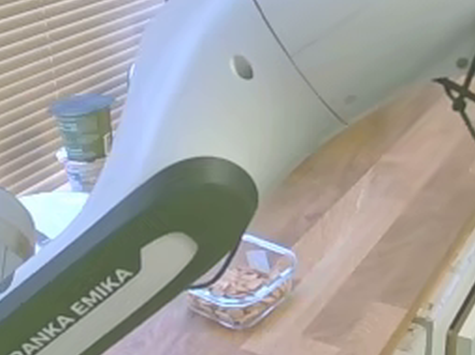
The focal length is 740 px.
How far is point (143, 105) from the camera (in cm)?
34.3
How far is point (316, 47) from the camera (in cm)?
32.5
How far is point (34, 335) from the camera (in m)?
0.345
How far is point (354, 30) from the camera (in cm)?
32.2
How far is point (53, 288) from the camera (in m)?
0.336
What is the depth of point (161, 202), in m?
0.325
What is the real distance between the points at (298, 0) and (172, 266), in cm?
13.4
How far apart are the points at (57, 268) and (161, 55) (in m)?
0.110
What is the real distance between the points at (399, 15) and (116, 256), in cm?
16.4
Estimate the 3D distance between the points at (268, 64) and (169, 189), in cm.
7.1
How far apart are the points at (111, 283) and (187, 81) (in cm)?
9.9
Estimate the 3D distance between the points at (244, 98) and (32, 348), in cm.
15.4
